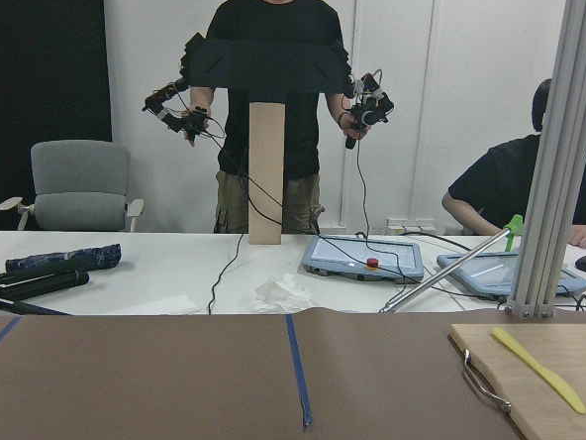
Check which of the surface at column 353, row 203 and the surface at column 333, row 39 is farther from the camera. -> The surface at column 353, row 203
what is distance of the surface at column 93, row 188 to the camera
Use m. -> Approx. 2.24 m
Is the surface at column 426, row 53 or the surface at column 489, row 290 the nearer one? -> The surface at column 489, row 290
